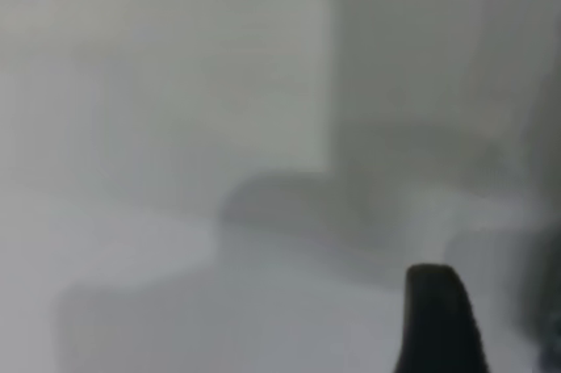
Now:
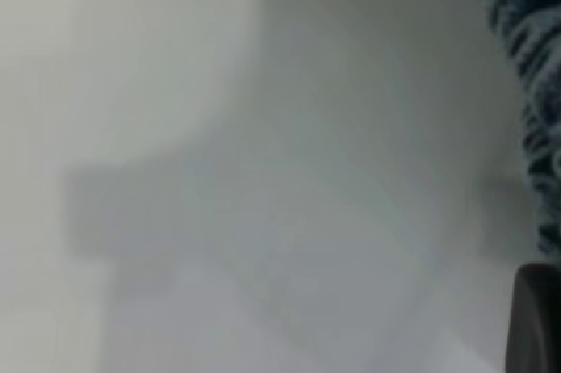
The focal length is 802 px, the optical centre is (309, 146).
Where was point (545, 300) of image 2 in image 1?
on the gripper
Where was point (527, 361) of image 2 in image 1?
on the gripper
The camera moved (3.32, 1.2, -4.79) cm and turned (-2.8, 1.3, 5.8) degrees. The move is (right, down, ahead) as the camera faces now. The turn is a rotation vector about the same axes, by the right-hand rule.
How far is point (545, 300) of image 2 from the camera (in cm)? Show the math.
Same point in image 1: it moves with the camera, so can't triangulate
Estimated depth ≈ 11.3 cm
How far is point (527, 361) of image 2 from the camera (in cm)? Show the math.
Same point in image 1: it moves with the camera, so can't triangulate
Estimated depth ≈ 11.5 cm
